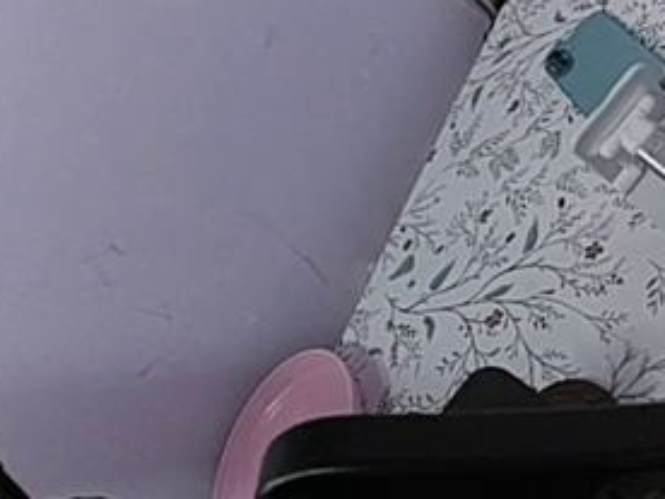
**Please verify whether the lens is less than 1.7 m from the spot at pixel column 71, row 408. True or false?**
true

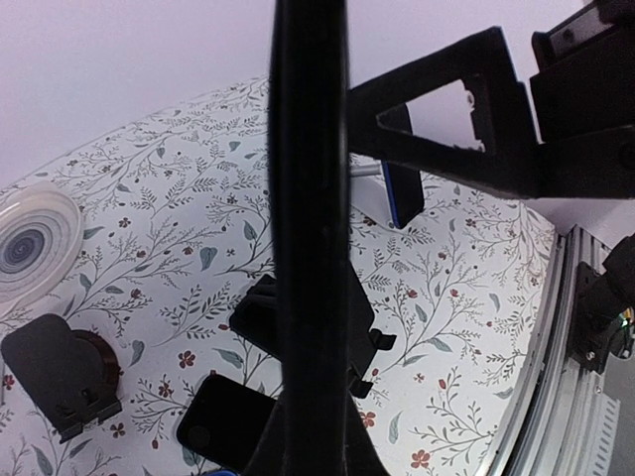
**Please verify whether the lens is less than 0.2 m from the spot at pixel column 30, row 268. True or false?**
false

